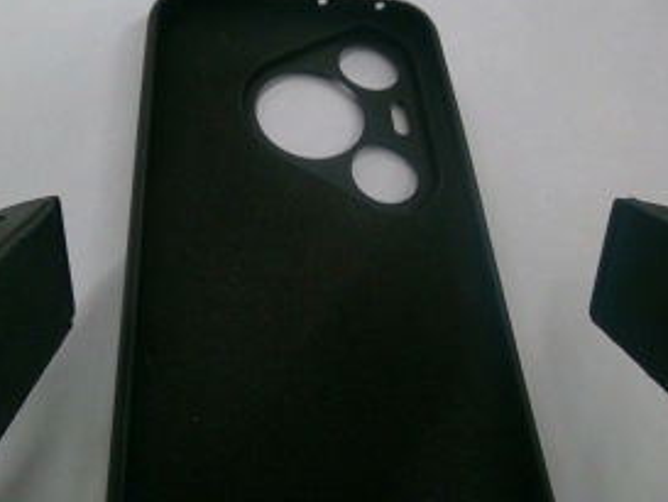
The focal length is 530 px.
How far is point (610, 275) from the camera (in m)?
0.090
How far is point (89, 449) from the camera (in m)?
0.097
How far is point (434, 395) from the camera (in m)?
0.108
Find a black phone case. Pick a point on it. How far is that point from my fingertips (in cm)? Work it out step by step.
Where the fingertips would meet: at (321, 217), depth ≈ 11.2 cm
Black phone case: at (311, 282), depth ≈ 11.7 cm
Forward = object depth - fingertip depth = 11.7 - 11.2 = 0.5 cm
Right of the fingertips ≈ -0.2 cm
Down from the fingertips ≈ 1.4 cm
Total distance = sqrt(forward^2 + right^2 + down^2) = sqrt(0.5^2 + (-0.2)^2 + 1.4^2) = 1.5 cm
